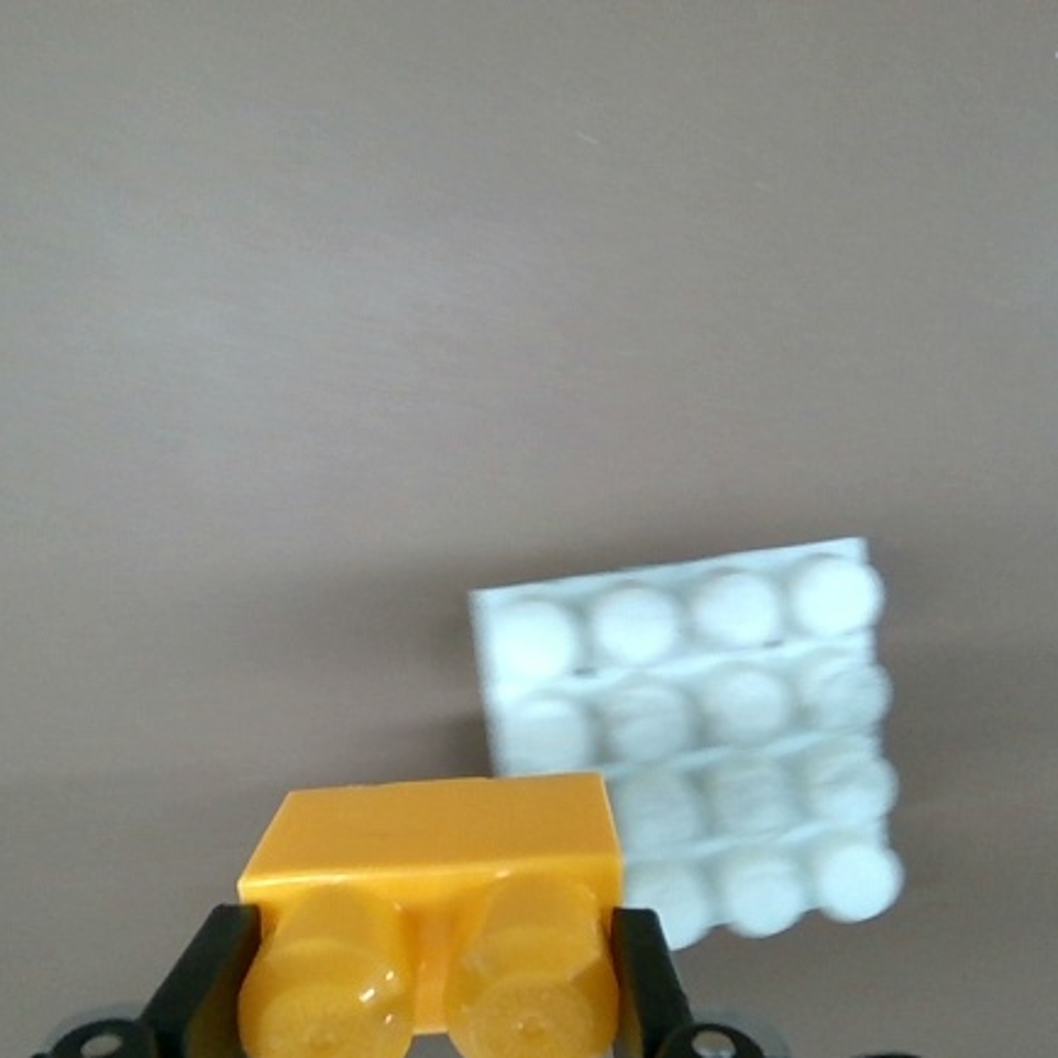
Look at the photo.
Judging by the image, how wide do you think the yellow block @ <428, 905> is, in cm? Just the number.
5.2
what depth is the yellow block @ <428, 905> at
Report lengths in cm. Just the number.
15.1
